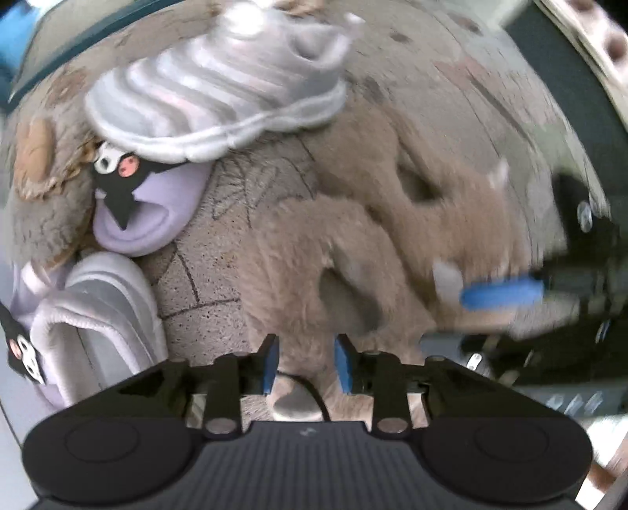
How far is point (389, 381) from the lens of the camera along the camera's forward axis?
0.260ft

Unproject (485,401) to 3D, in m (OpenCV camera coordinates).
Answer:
(0.046, 0.035, 0.061)

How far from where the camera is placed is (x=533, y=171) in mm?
275

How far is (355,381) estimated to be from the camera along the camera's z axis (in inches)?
3.89

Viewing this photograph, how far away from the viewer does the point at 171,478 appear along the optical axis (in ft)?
0.13

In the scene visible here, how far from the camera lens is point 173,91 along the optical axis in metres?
0.14

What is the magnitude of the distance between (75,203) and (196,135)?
0.355 feet

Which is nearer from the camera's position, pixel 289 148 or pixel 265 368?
pixel 265 368

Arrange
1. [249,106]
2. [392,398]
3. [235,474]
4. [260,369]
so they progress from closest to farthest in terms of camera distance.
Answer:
[235,474] < [392,398] < [260,369] < [249,106]

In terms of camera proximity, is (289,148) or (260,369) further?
(289,148)

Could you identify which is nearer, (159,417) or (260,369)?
(159,417)

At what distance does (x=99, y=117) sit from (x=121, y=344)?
135 millimetres

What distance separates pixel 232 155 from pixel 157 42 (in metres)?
0.24

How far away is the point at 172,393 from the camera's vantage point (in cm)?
6.9

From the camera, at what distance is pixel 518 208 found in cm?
26.4

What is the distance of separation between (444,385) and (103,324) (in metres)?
0.17

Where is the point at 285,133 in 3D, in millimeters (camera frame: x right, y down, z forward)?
(-23, -124, 250)

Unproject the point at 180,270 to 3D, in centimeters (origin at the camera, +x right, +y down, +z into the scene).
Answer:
(-10.8, 0.2, 22.7)

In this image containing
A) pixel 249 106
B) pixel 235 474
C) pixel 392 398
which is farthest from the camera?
pixel 249 106

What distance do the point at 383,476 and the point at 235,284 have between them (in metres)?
0.20

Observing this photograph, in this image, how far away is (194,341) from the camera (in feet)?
0.72

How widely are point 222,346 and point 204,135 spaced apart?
0.16m

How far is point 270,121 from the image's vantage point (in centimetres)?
19.5
